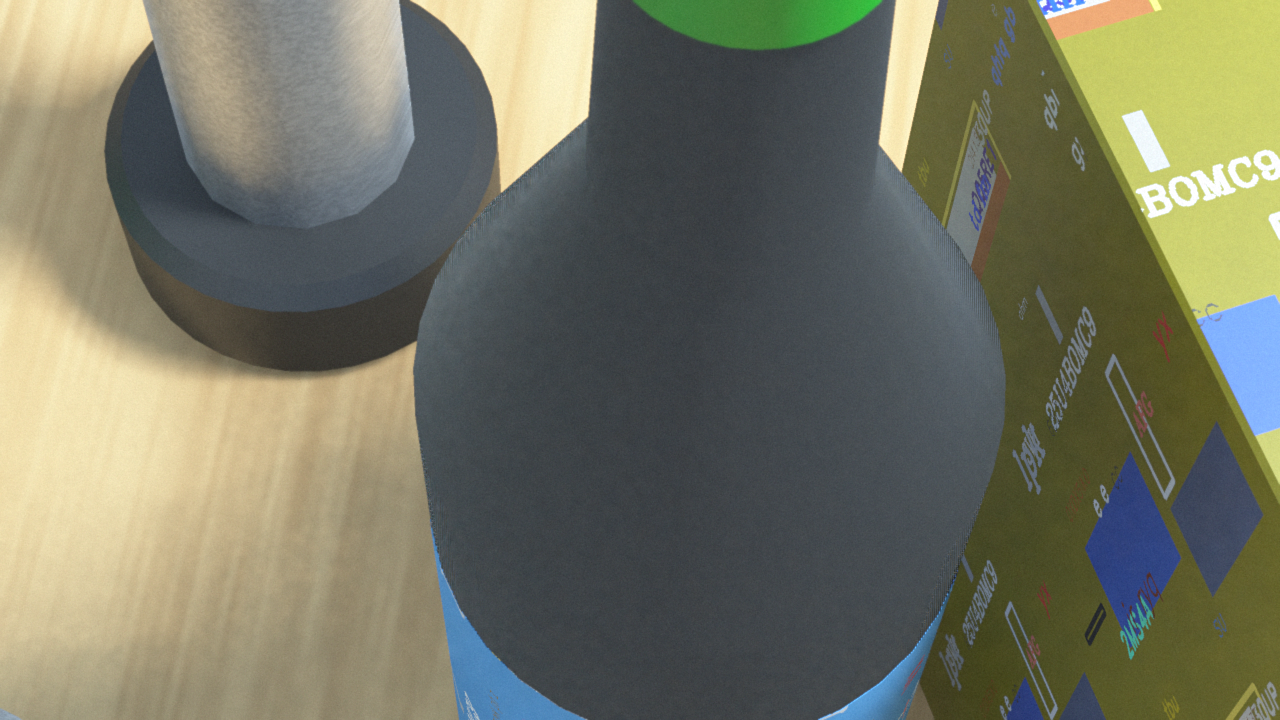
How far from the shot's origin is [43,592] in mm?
508

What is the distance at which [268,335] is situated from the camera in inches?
20.16

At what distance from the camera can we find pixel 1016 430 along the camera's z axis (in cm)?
39.1

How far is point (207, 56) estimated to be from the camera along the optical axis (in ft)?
1.487

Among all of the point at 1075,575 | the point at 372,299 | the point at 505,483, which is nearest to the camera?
the point at 505,483

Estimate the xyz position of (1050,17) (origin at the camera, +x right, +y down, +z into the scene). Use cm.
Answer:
(5.3, -4.4, 32.8)

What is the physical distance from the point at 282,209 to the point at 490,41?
8.8 centimetres

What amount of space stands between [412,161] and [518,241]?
222 millimetres

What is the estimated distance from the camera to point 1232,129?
0.321 m

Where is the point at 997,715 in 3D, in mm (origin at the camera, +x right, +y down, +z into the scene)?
(64, 63, 452)

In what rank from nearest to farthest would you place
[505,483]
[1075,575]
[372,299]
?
[505,483] → [1075,575] → [372,299]

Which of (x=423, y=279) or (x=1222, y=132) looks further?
(x=423, y=279)

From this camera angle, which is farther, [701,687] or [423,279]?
[423,279]

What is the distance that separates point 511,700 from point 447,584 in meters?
0.020

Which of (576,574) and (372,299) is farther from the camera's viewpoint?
(372,299)

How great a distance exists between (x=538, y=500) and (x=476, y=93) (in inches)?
9.13

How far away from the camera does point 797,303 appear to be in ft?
0.901

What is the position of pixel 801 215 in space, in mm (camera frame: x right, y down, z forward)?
(17, -15, 260)

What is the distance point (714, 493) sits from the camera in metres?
0.291

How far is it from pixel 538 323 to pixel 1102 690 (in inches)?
5.47

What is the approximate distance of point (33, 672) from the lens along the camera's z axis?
1.642ft

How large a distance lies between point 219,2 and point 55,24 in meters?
0.145

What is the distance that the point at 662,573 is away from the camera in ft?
0.985
